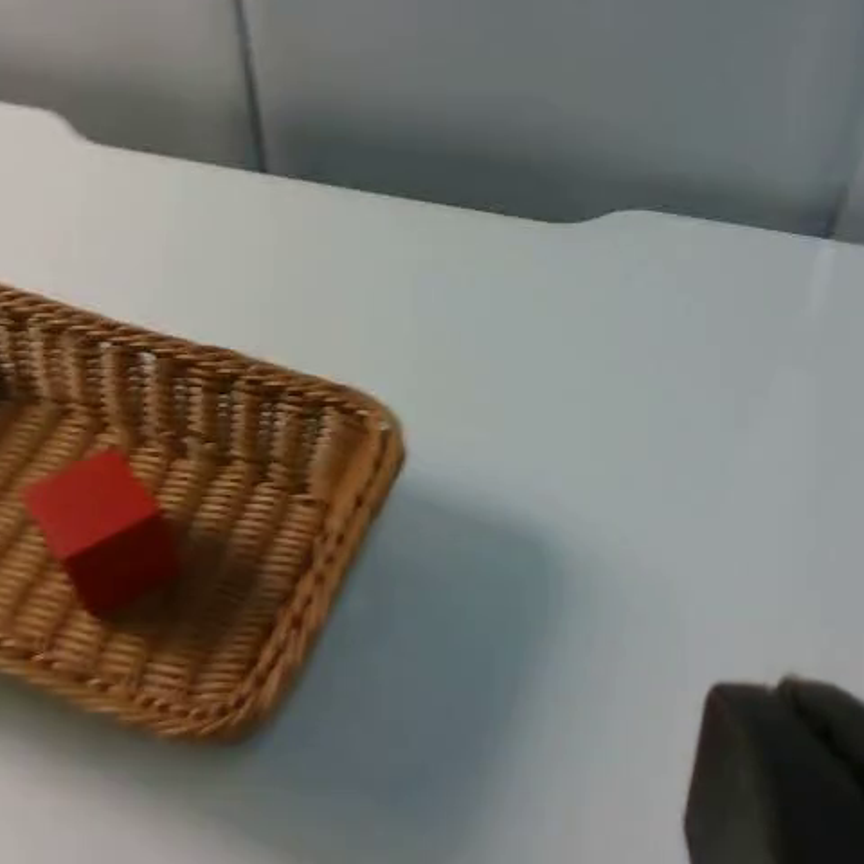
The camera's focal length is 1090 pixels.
How wide is the cube where the fingers would close on it in centimetres? Return JSON.
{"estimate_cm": 5.2}

The basket at (324, 540) is how far from the cube at (99, 524) in centimetres? Return JSON.
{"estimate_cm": 10.5}

